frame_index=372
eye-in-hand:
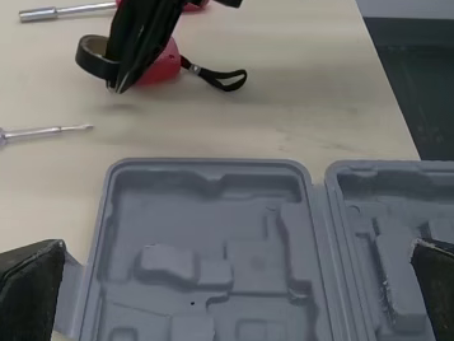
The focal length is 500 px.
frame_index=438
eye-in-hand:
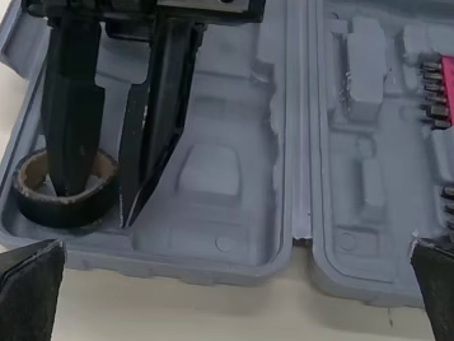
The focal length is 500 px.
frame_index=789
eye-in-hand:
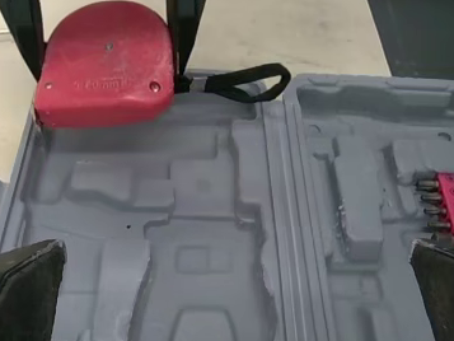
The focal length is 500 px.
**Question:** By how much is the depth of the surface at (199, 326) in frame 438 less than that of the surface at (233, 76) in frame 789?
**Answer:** 64 mm

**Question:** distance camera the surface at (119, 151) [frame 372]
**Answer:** 335 mm

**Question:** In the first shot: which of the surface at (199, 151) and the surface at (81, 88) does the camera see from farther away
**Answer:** the surface at (81, 88)

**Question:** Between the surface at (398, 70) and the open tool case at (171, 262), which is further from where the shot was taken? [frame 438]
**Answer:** the surface at (398, 70)

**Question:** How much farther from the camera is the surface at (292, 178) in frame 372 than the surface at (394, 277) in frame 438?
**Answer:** 104 mm

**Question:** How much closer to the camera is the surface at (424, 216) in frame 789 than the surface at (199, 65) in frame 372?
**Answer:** 174 mm

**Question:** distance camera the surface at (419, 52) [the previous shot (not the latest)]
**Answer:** 267 mm

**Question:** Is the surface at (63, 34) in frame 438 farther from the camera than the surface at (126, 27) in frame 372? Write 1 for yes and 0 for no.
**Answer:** 0

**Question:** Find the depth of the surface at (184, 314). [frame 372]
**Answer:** 238 mm

